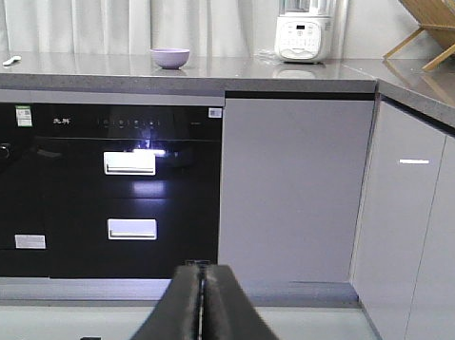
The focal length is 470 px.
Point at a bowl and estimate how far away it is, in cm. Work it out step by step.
Pixel: (169, 59)
Edge pixels: (153, 58), (187, 58)
Span in the image = 187 - 153 = 34 px
True span ≈ 10.7 cm
Distance from the camera = focal length × true span / span in the image = 470 × 10.7 / 34 = 147.9 cm
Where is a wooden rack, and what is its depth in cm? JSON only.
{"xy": [440, 17], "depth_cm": 160.9}
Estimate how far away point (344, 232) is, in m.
1.60
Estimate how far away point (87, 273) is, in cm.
166.2
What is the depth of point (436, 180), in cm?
107.0
